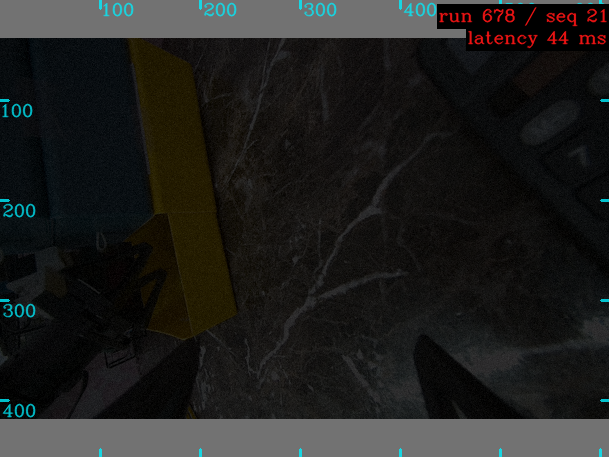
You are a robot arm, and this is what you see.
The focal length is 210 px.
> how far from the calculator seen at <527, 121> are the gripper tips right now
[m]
The gap from the gripper tips to the calculator seen at <527, 121> is around 0.133 metres.
